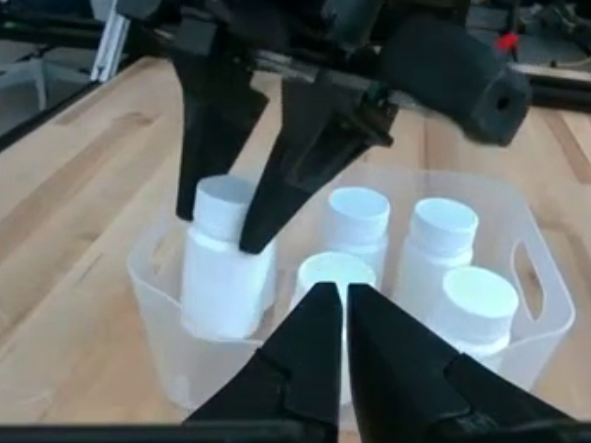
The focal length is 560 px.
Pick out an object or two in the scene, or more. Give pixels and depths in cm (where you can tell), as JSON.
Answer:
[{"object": "clear rectangular plastic basket", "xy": [529, 333]}, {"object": "small white capped pill bottle", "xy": [216, 264], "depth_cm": 24.3}]

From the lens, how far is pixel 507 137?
0.688 ft

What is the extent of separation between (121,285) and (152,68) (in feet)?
1.401

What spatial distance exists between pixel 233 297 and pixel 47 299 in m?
0.154

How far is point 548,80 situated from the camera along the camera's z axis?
72.3 centimetres

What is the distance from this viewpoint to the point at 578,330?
351 millimetres

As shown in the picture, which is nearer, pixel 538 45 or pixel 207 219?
pixel 207 219

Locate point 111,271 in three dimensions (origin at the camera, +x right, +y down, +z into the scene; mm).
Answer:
(-120, 32, 367)

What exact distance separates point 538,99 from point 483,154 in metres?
0.191

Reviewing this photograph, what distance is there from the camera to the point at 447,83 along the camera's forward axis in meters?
0.188

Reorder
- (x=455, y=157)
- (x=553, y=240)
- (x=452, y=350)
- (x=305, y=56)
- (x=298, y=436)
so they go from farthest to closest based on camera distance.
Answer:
(x=455, y=157)
(x=553, y=240)
(x=305, y=56)
(x=452, y=350)
(x=298, y=436)

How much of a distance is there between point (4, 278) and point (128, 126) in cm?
24.3

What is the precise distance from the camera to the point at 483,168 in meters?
0.536

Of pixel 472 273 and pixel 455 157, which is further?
pixel 455 157

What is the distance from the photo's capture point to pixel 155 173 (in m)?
0.481

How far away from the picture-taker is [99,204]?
43.5 centimetres

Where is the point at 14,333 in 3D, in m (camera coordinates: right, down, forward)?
(-0.157, 0.063, 0.315)

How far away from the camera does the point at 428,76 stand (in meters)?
0.191
